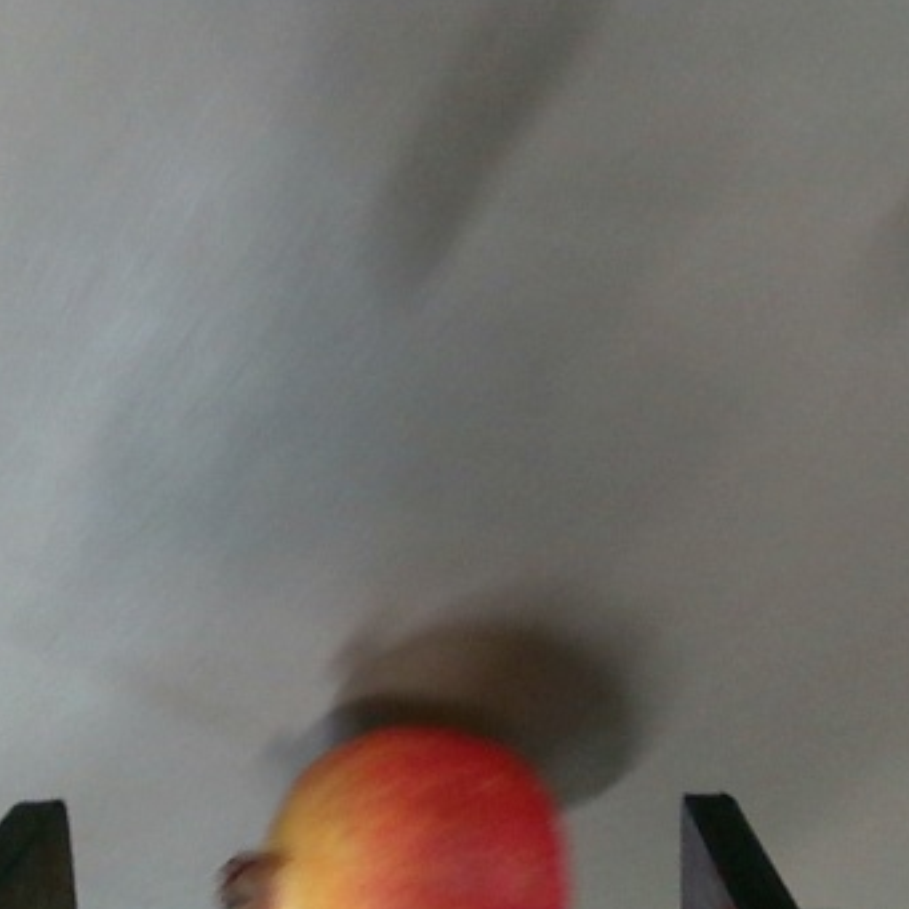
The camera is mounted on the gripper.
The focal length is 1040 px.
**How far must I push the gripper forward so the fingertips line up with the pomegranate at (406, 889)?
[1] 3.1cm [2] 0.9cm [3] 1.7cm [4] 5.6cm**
4

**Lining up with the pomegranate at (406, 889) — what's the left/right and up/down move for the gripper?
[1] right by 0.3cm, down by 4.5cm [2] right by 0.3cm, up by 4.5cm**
1

